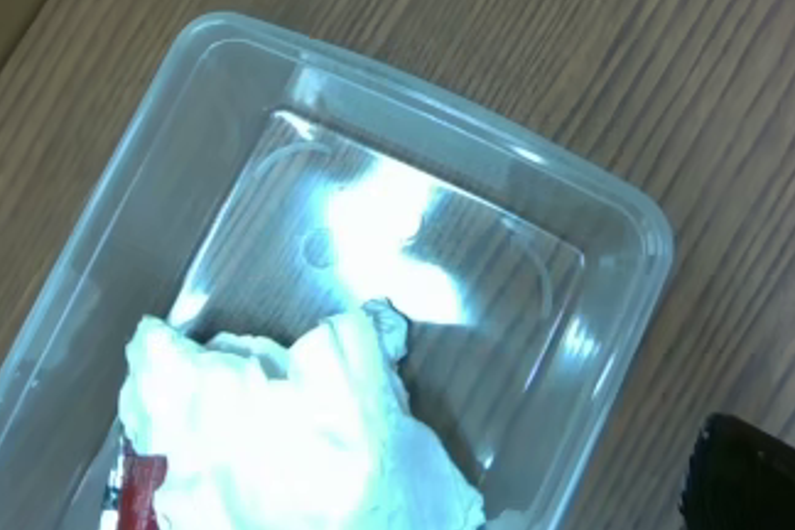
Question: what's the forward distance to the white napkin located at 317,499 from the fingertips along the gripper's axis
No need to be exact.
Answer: about 16 centimetres

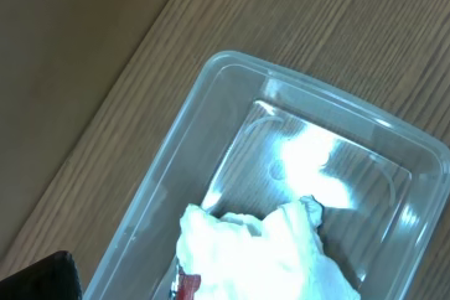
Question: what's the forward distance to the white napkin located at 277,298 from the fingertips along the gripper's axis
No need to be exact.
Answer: about 16 centimetres

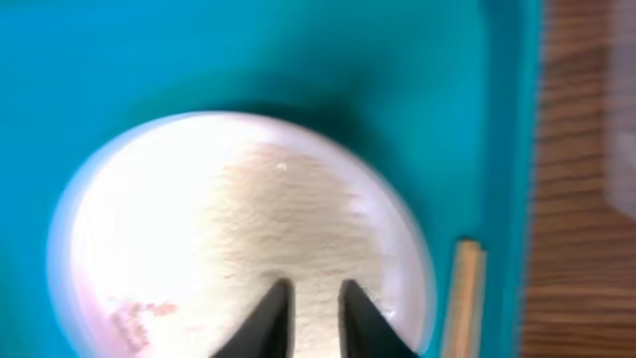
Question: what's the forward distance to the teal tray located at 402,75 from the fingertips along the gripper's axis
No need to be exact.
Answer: about 9 centimetres

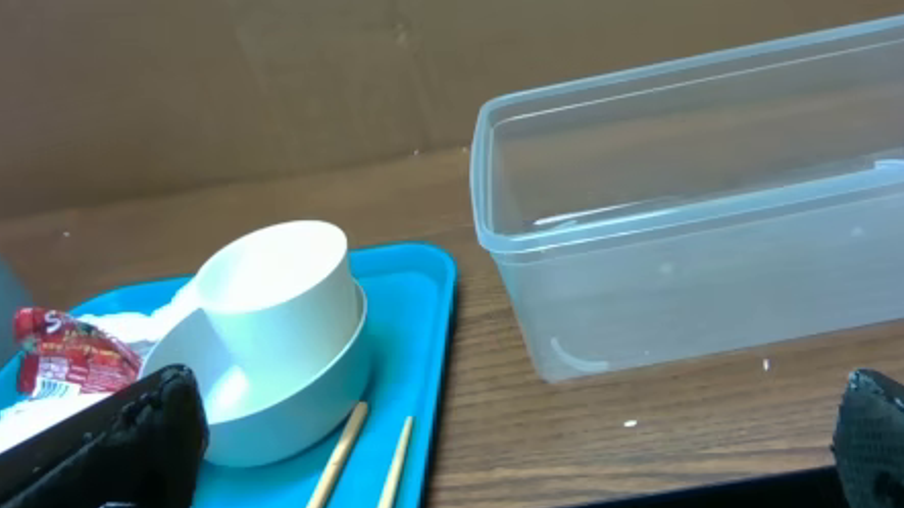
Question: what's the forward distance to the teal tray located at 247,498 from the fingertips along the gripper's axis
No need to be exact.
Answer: about 15 centimetres

